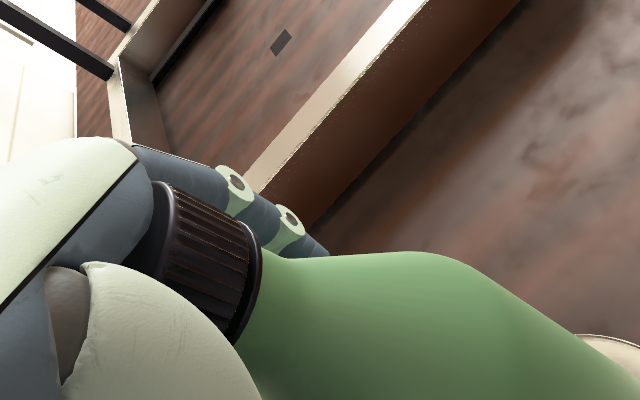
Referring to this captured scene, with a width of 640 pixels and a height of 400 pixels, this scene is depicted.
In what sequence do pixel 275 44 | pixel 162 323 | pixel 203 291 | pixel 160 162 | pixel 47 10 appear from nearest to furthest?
pixel 162 323
pixel 203 291
pixel 160 162
pixel 275 44
pixel 47 10

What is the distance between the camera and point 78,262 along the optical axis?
8.4 centimetres

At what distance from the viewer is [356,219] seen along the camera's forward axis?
405 millimetres

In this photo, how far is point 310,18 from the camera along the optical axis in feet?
1.905

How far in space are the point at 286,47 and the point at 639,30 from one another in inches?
13.90

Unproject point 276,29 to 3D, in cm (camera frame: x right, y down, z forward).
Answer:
(-4.7, -18.5, 62.4)

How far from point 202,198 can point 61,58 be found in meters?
1.561

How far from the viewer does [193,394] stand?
7.9cm

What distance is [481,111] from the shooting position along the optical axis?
1.202 ft

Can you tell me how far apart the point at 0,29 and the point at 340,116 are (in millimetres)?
1324

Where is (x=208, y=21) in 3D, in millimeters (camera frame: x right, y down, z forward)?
(-151, -242, 782)

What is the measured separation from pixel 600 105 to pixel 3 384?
1.037ft

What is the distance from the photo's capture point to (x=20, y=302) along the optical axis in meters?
0.067

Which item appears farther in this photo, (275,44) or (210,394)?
(275,44)

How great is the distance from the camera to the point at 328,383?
122 mm

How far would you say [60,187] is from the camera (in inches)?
3.55

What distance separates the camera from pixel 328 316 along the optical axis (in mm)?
123

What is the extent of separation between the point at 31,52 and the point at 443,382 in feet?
5.006

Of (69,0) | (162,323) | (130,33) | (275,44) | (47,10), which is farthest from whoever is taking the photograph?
(69,0)

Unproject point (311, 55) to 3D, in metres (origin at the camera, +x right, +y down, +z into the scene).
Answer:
(-0.008, -0.137, 0.548)

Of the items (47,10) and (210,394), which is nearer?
(210,394)

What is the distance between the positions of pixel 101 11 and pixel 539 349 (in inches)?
38.78

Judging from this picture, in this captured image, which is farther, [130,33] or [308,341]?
[130,33]
